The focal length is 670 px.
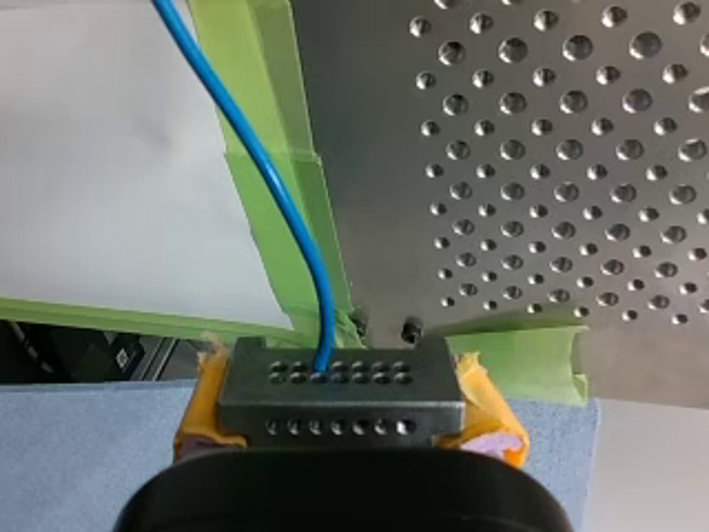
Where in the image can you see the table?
[632, 167]

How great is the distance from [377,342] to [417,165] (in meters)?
0.127

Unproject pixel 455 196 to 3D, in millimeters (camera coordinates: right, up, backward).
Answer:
(42, 29, -280)

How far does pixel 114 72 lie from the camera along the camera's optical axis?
10.94 inches

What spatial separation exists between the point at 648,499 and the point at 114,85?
39.3 centimetres

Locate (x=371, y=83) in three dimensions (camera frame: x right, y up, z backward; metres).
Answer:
(0.006, 0.068, -0.249)

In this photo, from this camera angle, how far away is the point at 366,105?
0.843ft

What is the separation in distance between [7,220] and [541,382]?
30.8 centimetres

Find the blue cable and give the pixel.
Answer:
[284, 189]

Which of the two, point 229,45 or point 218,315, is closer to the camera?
point 229,45

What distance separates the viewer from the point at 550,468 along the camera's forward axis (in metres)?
0.420

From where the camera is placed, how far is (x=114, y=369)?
931 mm

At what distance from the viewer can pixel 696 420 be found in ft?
1.179

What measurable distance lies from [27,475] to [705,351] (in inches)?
16.92

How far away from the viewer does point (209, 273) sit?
36.2 cm

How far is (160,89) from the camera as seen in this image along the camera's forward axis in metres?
0.276

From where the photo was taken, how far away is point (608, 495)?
0.435m

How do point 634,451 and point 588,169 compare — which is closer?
point 588,169

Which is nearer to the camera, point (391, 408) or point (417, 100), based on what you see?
point (391, 408)
